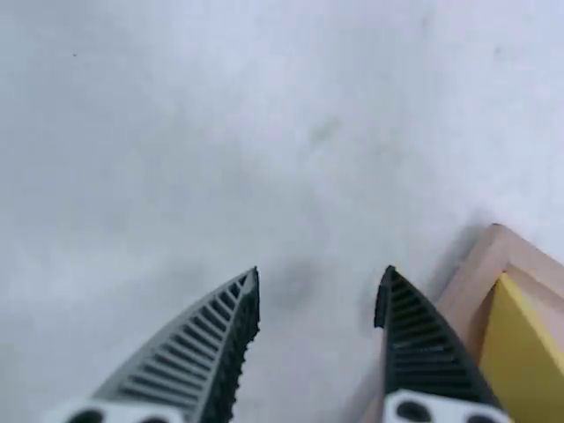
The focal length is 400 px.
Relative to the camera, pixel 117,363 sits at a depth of 0.137 metres.
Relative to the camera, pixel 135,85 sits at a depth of 0.129 metres.
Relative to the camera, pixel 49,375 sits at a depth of 0.136 metres.
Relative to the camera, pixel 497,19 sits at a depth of 0.136 metres.
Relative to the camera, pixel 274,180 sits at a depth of 0.135 metres.
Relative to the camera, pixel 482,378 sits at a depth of 0.082 metres.
